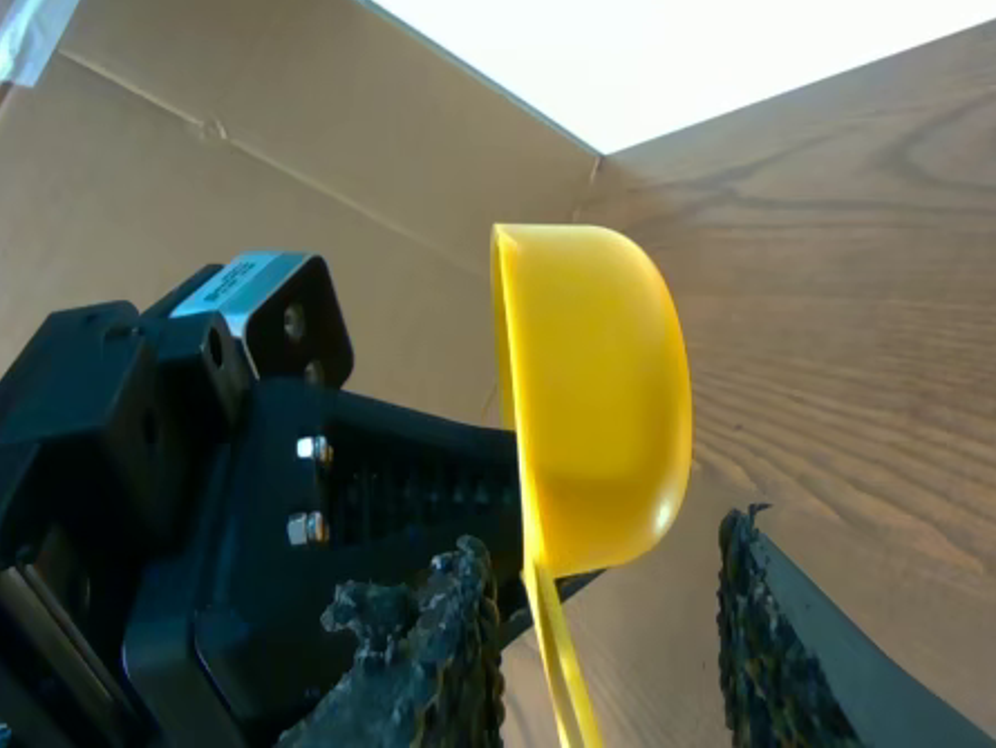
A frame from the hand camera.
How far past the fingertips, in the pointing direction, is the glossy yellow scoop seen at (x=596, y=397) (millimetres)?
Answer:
That'd be 35 millimetres.
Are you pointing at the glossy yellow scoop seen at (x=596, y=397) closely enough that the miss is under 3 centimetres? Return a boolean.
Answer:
True
